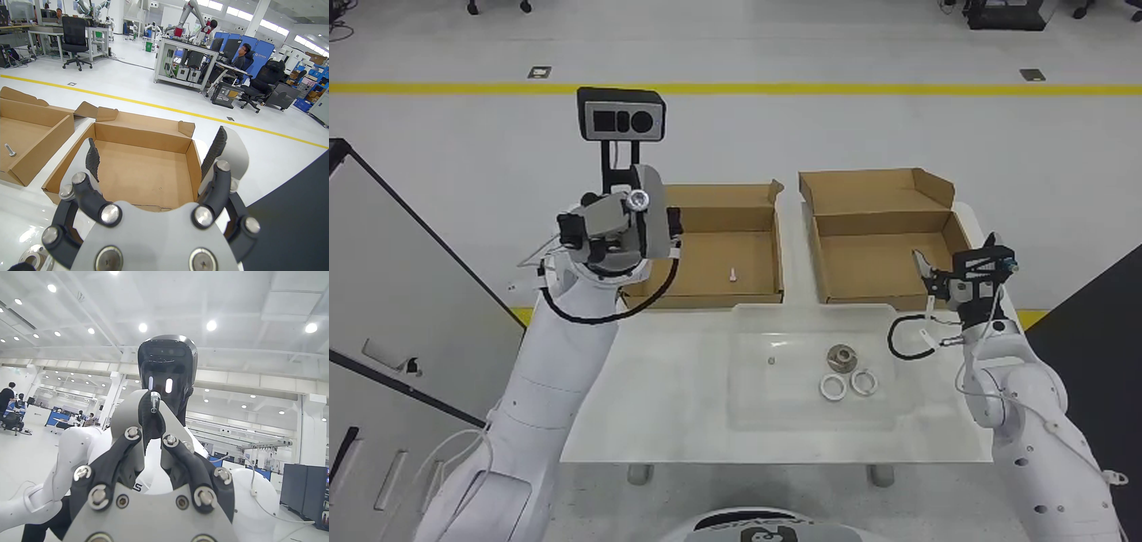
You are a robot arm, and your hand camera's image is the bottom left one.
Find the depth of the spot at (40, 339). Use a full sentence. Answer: Measured from the camera, the spot at (40, 339) is 193.7 inches away.
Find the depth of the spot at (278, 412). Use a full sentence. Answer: Measured from the camera, the spot at (278, 412) is 230.5 inches away.
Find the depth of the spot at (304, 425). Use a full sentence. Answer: Measured from the camera, the spot at (304, 425) is 175.4 inches away.
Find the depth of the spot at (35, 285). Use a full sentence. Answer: Measured from the camera, the spot at (35, 285) is 114.0 inches away.
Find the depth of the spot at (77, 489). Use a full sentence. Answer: Measured from the camera, the spot at (77, 489) is 2.5 inches away.
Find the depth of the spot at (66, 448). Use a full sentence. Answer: Measured from the camera, the spot at (66, 448) is 15.9 inches away.
